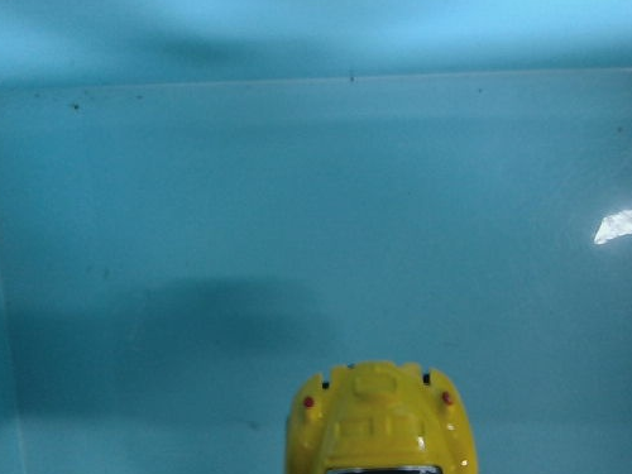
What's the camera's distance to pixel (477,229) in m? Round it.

0.21 metres

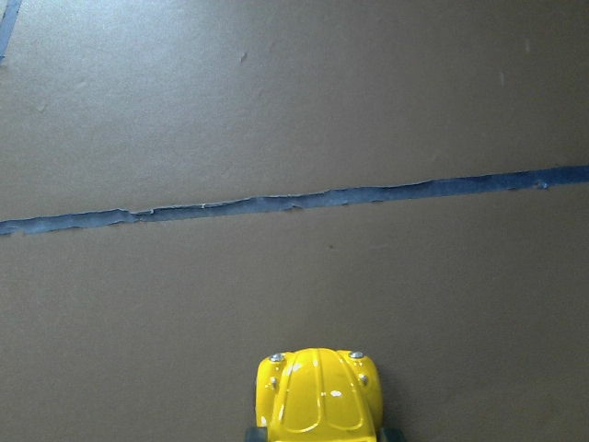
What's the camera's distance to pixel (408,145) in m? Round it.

0.23 metres

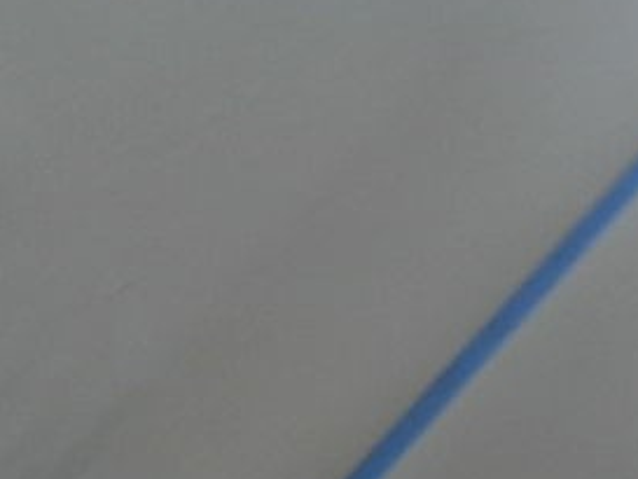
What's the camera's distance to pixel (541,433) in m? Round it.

0.39 metres

